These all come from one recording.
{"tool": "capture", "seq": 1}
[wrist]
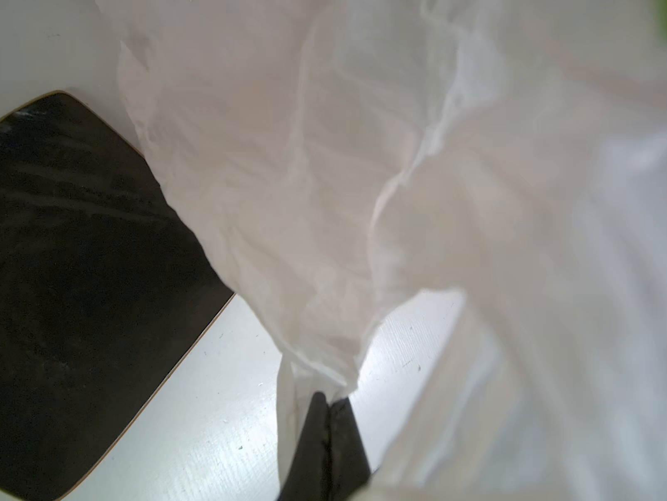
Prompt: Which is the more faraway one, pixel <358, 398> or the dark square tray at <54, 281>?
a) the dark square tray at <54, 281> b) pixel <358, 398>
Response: b)

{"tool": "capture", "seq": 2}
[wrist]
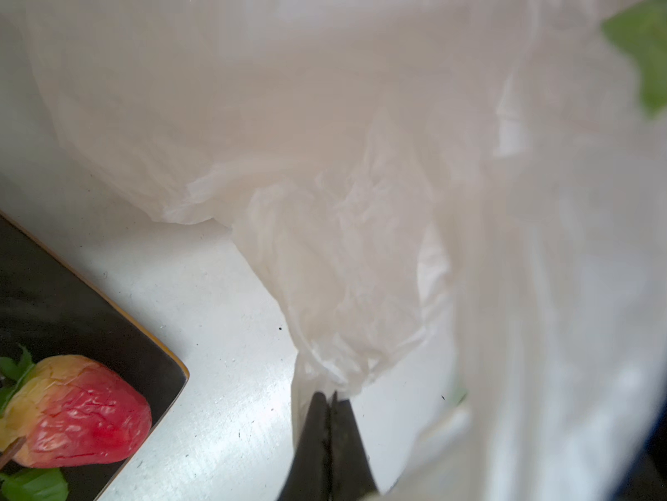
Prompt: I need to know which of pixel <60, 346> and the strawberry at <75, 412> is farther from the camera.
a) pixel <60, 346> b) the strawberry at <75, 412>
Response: a)

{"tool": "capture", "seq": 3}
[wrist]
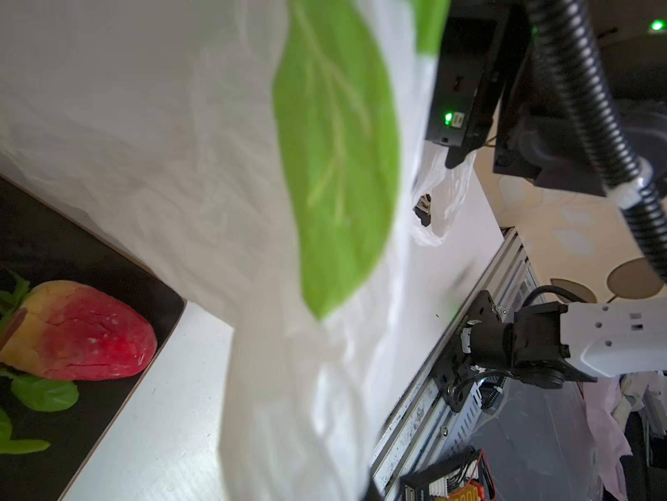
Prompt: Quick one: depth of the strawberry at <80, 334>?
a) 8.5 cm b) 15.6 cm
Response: b)

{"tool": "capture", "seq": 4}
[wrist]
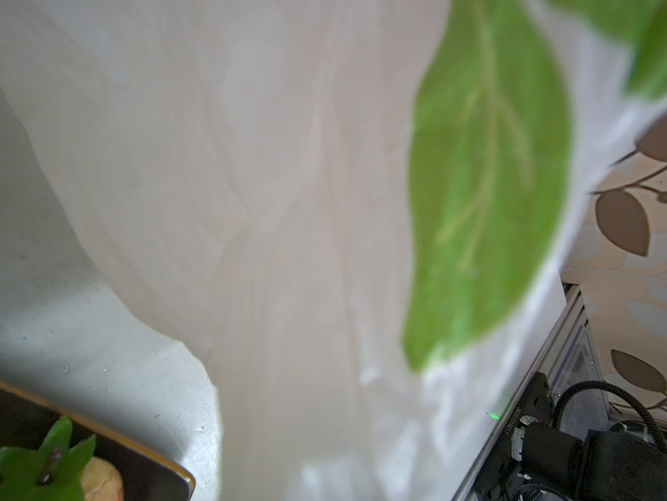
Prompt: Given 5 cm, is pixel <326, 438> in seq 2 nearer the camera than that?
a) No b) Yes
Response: a)

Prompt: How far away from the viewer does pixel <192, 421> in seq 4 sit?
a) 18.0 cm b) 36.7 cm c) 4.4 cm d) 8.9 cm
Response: a)

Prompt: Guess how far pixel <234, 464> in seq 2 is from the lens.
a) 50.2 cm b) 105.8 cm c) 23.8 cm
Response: c)

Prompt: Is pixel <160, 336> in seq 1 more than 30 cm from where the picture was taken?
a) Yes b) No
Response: b)

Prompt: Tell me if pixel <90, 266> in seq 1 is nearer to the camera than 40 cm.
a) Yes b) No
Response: a)

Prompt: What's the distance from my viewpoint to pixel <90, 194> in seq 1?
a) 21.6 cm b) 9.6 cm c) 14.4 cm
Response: a)

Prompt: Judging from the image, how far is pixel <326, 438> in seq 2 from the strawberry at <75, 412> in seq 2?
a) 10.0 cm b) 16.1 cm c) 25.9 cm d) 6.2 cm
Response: b)

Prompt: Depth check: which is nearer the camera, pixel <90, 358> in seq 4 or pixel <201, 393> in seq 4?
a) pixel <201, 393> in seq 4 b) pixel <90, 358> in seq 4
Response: b)

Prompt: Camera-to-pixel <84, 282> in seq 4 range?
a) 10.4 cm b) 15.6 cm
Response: b)

